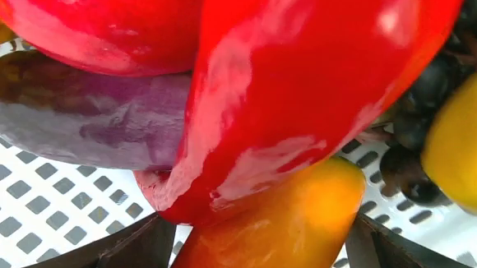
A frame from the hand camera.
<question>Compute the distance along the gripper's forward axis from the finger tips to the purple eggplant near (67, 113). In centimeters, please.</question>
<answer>0.6 centimetres.</answer>
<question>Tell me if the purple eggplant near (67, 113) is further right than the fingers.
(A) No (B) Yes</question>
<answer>A</answer>
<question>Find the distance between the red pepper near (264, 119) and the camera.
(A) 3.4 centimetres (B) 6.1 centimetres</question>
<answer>B</answer>
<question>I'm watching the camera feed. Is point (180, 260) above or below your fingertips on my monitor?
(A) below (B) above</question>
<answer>A</answer>
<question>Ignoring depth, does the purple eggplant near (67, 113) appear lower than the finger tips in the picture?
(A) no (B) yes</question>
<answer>A</answer>
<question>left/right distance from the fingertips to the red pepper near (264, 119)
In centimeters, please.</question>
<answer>Right 0.3 centimetres.</answer>
